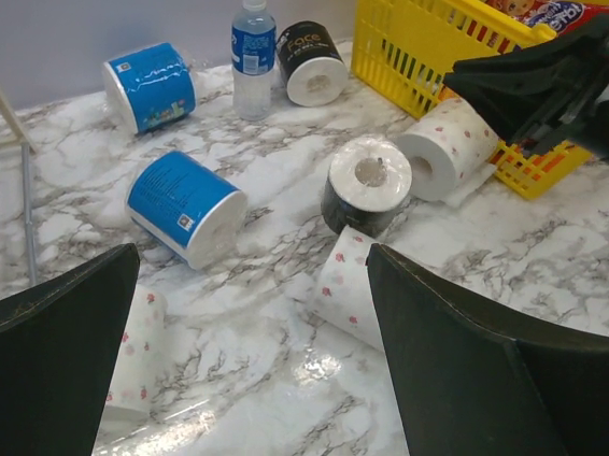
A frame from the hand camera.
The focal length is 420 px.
To swap the places of the blue paper towel roll at (149, 85) and the black paper towel roll at (368, 179), which way in the image must the blue paper towel roll at (149, 85) move, right or left?
Right
Is this statement false or true: the blue paper towel roll at (149, 85) is not to the right of the black paper towel roll at (368, 179)?
True
